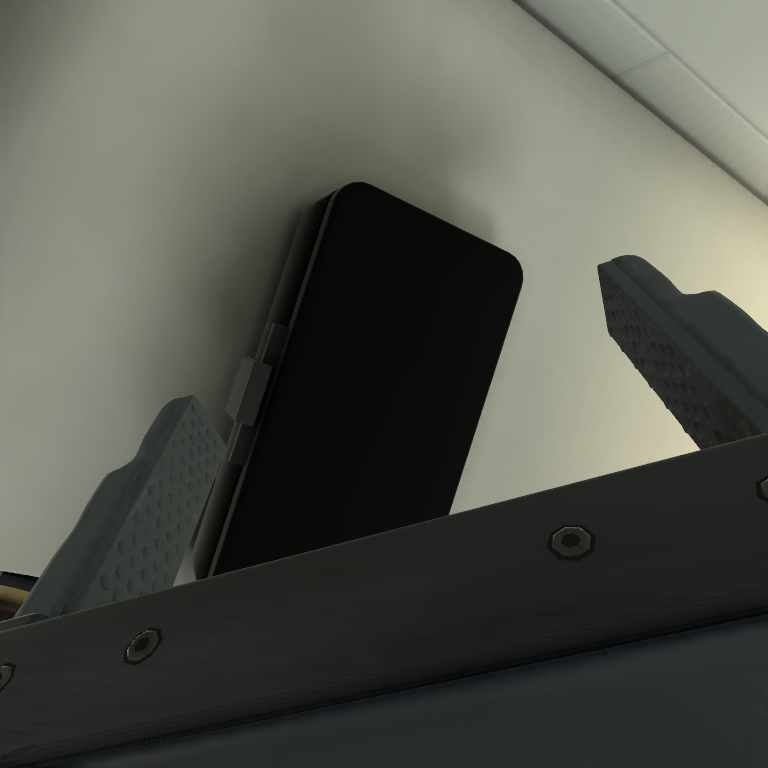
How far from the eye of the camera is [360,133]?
0.271m

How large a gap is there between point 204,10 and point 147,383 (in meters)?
0.157

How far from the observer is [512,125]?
0.304 meters

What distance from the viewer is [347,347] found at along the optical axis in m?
0.225

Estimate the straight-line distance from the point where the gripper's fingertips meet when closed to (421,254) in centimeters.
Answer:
9.2

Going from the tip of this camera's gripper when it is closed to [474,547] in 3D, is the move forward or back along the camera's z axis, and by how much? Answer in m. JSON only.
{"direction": "back", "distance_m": 0.093}

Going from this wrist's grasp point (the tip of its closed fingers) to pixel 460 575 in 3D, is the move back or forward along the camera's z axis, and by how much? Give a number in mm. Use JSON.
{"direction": "back", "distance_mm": 95}

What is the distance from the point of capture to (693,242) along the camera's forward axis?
0.370 meters

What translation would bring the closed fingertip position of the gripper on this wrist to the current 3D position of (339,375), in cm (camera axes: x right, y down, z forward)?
(-2.0, 0.2, 7.0)

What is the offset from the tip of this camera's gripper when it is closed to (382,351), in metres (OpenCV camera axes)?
(-0.004, -0.008, 0.076)

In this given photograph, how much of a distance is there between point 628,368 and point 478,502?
13.0 cm

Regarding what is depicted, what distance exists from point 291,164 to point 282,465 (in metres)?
0.136

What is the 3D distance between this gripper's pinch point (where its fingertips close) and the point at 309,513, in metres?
0.097

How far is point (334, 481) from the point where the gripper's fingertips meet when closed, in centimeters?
9.0

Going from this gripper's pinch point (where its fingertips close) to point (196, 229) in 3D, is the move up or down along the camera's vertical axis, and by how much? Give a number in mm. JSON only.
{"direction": "up", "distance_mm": 61}

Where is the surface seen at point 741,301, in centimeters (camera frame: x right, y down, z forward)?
(24.6, -5.7, 39.6)

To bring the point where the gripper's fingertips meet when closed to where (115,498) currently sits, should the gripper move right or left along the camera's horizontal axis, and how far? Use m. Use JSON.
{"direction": "left", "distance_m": 0.061}

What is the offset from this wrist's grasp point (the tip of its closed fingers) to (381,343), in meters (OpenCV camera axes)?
(-0.004, -0.011, 0.075)

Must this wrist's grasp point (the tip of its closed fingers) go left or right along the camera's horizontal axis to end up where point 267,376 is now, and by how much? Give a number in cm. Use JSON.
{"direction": "left", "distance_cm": 4.7}

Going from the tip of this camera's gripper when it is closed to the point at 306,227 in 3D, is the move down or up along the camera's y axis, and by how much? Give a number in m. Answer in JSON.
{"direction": "up", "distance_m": 0.061}
